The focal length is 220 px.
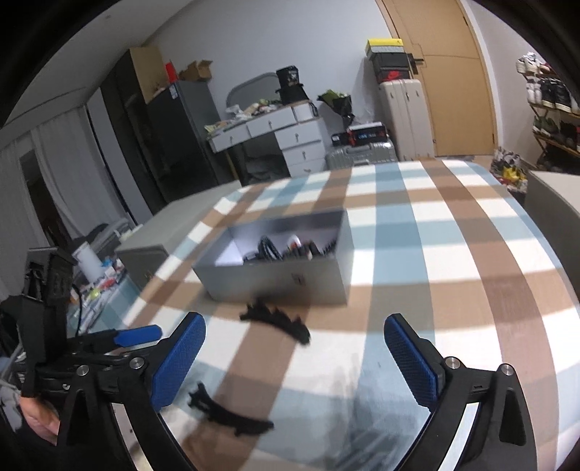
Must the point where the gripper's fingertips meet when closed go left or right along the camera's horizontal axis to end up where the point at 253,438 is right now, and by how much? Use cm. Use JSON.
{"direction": "left", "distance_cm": 3.5}

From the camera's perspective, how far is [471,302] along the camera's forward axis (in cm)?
16.3

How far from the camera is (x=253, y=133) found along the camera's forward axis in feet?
5.127

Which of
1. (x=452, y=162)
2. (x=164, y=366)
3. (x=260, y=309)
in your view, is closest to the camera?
(x=164, y=366)

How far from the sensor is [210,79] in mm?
1691

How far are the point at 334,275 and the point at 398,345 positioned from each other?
11.1cm

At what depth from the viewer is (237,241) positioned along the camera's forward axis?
1.103ft

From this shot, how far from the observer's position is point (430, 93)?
133.8 cm

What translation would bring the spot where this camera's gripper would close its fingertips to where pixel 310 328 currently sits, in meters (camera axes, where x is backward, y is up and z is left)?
(-0.082, -0.039, -0.013)

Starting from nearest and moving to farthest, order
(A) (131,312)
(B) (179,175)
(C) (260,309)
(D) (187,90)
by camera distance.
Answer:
(C) (260,309), (A) (131,312), (D) (187,90), (B) (179,175)

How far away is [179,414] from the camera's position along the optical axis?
0.509ft

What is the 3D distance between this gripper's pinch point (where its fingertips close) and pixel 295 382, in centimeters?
8.4

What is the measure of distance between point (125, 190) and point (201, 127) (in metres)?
1.594

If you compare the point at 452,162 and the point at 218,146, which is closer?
the point at 452,162

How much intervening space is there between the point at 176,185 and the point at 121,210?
1.327m

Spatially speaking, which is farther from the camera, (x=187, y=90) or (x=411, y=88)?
(x=187, y=90)

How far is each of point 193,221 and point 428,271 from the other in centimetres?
51.4

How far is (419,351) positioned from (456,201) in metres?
0.342

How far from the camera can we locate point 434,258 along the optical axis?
22.8cm

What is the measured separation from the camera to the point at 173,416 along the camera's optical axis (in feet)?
0.502

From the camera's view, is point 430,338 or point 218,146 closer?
point 430,338

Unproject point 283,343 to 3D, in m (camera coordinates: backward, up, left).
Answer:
(-0.205, -0.090, 0.012)

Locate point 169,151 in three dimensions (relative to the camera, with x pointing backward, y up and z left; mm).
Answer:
(-1810, 993, 1259)

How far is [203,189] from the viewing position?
201.1 centimetres

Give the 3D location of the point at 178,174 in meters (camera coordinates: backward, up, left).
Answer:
(-1.969, 0.783, 1.205)

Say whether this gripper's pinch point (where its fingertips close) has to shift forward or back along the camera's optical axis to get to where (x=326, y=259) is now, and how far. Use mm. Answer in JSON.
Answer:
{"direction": "forward", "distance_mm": 60}

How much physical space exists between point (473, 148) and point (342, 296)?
7.673 ft
